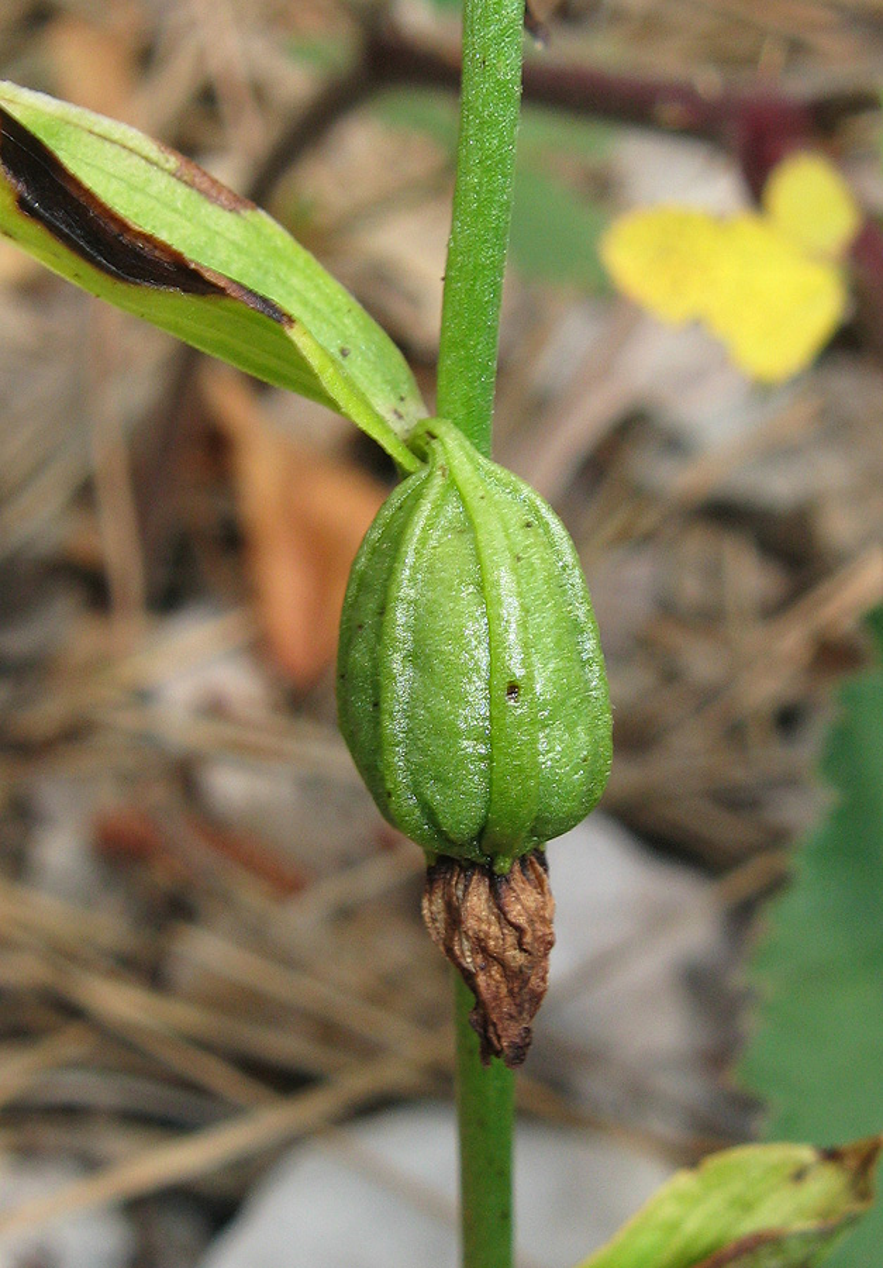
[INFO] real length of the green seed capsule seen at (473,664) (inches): 0.5
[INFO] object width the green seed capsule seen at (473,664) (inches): 0.3
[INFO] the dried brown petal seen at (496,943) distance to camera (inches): 2.2
